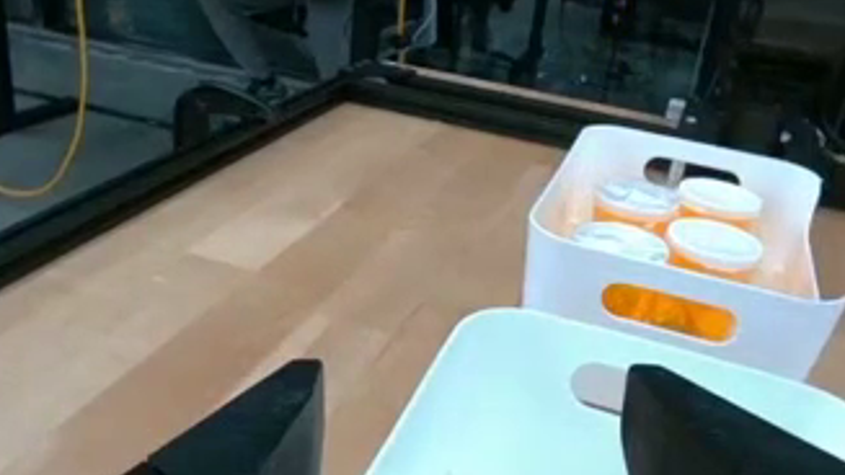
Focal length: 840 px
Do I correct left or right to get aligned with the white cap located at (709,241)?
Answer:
Right
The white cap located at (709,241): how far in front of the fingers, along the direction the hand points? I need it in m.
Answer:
0.291 m
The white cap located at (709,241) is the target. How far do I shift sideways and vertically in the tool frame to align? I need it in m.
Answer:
Right: 0.139 m, down: 0.075 m
